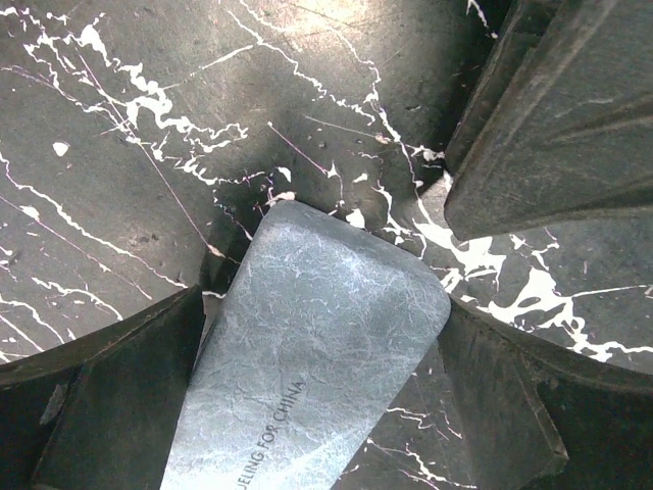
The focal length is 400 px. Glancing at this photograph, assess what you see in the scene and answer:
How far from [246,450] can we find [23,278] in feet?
0.347

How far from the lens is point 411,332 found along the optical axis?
126 millimetres

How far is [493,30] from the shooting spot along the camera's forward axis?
0.413 feet

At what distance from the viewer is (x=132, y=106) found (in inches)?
5.09

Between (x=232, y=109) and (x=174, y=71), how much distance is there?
2.1 cm

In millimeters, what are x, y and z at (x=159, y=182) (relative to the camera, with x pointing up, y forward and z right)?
(23, 139, -56)

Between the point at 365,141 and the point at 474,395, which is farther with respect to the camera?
the point at 365,141

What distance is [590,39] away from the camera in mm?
72

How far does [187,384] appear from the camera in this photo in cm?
13.3

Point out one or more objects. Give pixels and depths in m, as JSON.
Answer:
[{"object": "case", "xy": [316, 356], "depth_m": 0.128}]

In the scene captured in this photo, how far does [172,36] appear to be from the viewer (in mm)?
122

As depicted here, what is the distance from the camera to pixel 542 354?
3.38 inches

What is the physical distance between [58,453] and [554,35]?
119 mm

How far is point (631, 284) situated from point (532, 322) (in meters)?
0.043

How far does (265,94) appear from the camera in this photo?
130 mm

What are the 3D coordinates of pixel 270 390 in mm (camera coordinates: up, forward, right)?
(-47, 132, -16)

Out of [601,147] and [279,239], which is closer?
[601,147]

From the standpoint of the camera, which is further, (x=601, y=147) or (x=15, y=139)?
(x=15, y=139)
